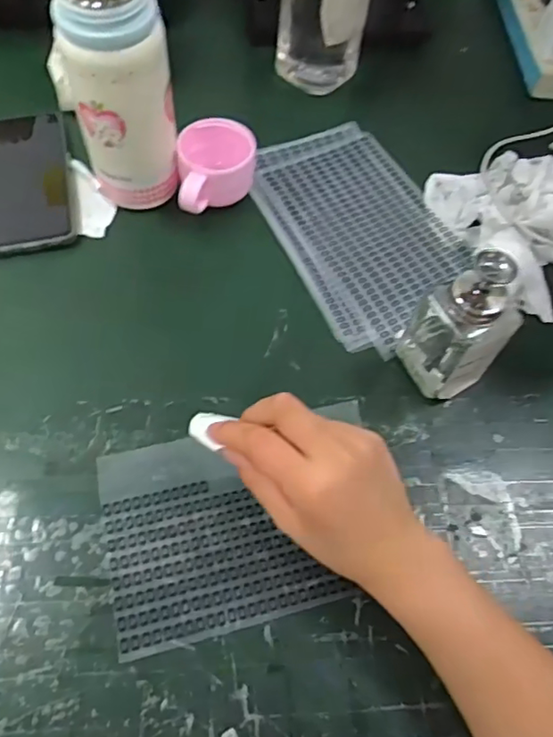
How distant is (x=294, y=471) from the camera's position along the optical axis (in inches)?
12.13

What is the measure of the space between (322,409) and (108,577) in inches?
7.24

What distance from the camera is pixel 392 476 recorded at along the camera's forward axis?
327 millimetres

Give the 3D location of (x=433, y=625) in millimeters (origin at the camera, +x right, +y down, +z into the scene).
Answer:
(87, 144, 323)

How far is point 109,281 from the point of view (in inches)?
19.82

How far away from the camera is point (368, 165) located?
559mm

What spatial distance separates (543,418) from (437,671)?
20.9 centimetres

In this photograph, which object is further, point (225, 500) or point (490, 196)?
point (490, 196)

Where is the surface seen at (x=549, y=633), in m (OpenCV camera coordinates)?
(0.173, 0.168, 0.367)

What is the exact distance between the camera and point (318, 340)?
1.513 feet

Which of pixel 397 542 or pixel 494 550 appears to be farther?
pixel 494 550

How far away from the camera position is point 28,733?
0.323 meters

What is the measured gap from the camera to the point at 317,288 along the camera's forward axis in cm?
48.1

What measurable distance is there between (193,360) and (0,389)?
0.159 m

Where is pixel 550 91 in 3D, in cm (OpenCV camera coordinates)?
(29.6, -29.9, 62.5)

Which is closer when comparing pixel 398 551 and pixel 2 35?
pixel 398 551

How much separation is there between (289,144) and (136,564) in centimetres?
40.9

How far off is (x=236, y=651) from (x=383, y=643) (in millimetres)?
90

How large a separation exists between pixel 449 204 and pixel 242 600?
392mm

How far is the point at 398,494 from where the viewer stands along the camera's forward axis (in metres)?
0.328

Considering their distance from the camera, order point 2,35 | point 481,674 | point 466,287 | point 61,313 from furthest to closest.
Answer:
point 2,35, point 61,313, point 466,287, point 481,674

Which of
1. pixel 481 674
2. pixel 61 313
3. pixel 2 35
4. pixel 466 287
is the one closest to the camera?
pixel 481 674

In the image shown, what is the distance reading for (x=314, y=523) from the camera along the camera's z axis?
1.029 feet
